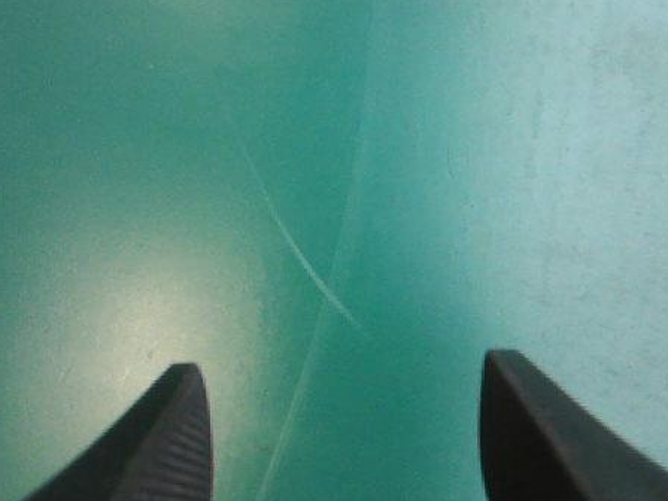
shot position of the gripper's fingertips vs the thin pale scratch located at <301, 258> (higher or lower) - Lower.
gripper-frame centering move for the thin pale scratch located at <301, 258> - Left 1.3 centimeters, then down 5.1 centimeters.
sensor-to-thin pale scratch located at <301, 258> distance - 30.3 centimeters.
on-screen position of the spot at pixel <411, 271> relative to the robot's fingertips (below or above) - Above.
